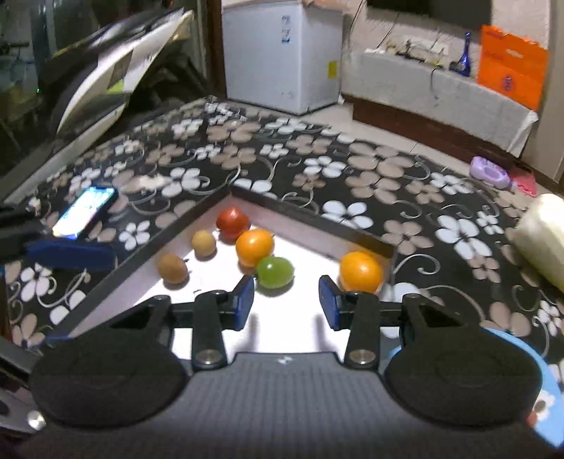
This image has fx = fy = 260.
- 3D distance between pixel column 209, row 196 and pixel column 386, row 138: 1574 mm
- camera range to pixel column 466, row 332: 56 mm
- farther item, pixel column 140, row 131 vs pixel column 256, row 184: pixel column 140, row 131
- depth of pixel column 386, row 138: 1557 mm
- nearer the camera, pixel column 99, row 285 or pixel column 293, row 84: pixel column 99, row 285
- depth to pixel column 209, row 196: 245 mm
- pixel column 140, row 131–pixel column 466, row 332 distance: 638 mm
